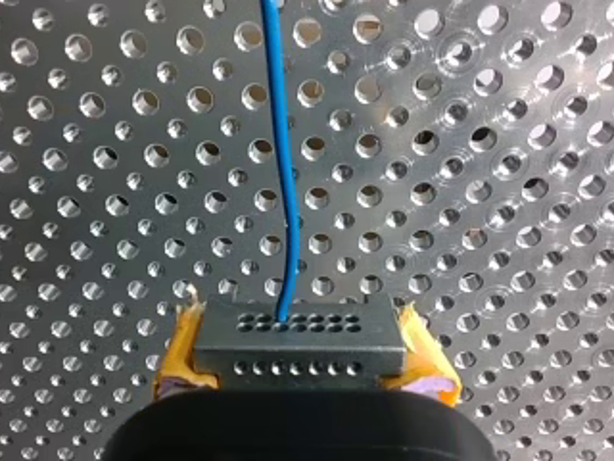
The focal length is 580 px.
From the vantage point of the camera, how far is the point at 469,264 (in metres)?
0.233

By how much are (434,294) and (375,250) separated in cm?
3.2

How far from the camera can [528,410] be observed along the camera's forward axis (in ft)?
0.890

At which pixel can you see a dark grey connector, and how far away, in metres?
[300, 333], 0.115 metres

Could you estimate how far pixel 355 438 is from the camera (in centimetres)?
7.4

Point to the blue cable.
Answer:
(284,181)

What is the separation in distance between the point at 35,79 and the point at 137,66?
39mm

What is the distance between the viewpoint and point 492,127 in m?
0.208

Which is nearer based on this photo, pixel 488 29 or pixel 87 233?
pixel 488 29

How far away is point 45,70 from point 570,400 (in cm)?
25.8

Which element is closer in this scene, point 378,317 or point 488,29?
point 378,317

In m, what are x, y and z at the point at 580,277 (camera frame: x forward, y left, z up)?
(0.236, -0.110, -0.019)

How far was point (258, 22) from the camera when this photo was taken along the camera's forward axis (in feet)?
0.640

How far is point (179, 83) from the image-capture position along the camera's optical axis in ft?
0.677

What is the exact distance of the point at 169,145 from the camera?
217 mm

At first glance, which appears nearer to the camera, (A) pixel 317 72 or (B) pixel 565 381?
(A) pixel 317 72

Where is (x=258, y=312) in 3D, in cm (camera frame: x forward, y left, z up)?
(12.3, 1.1, -1.8)

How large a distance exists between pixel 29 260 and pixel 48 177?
42 mm

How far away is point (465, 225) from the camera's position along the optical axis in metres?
0.226
